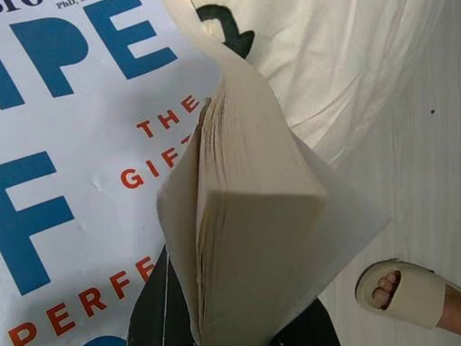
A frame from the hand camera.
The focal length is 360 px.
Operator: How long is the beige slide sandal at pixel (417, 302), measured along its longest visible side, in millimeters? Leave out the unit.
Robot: 154
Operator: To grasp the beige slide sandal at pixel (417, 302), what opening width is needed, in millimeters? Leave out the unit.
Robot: 106
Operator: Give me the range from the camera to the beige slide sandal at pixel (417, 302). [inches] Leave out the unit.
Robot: 25.7
